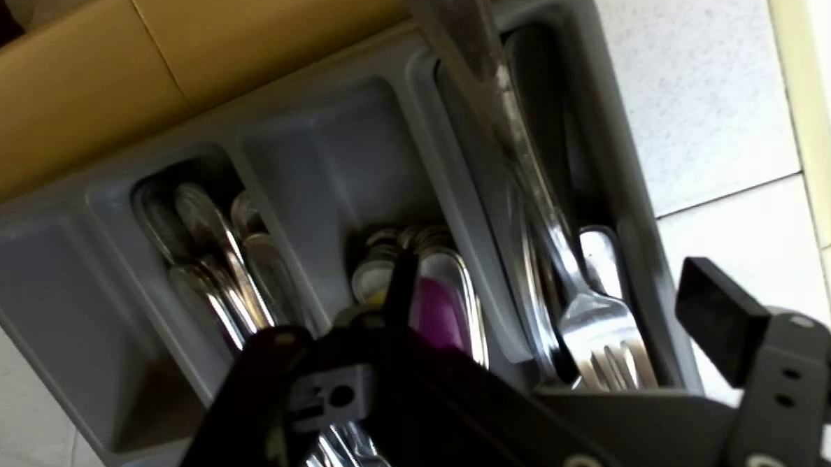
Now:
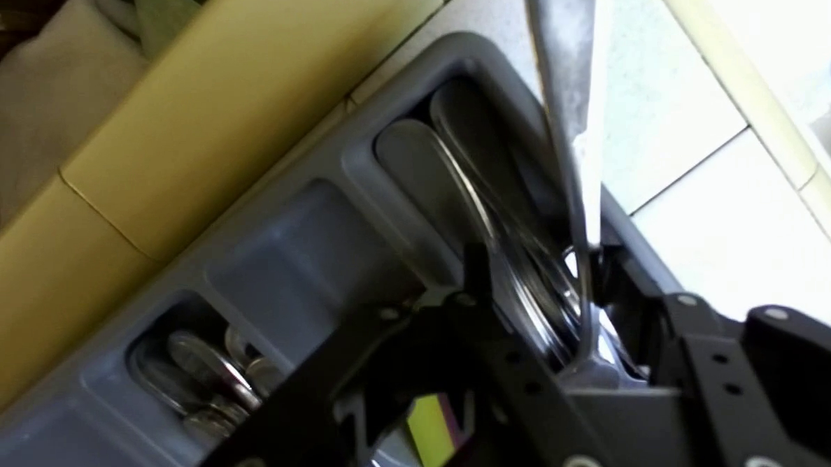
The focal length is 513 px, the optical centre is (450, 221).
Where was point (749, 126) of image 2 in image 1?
[801, 172]
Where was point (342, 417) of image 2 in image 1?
on the gripper
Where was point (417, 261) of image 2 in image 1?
[447, 191]
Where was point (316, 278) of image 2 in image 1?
[336, 178]
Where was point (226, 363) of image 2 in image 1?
[226, 229]
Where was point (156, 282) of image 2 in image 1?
[187, 127]
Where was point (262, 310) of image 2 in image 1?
[280, 189]
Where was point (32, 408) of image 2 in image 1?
[29, 208]
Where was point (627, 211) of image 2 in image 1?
[656, 213]
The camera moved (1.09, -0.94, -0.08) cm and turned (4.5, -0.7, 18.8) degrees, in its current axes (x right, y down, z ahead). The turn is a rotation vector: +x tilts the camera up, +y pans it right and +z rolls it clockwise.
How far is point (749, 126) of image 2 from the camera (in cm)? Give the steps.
In image 1: (801, 172)
Lens distortion: small
Without the rotation = (801, 172) rotated by (-4.5, 0.7, -18.8) degrees = (778, 101)
Disparity in x = 778 − 749 = 29 px
Pixels from centre = 778 − 450 = 328 px
Depth = (focal length × move right − pixels from centre × move ahead) ÷ disparity = (513 × 1.09 − 328 × (-0.08)) ÷ 29 = (559.17 − (-26.24)) ÷ 29 = 585.41 ÷ 29 = 20.2 cm
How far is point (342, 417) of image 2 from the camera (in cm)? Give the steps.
In image 1: it moves with the camera, so can't triangulate
Depth by eye ≈ 9.1 cm
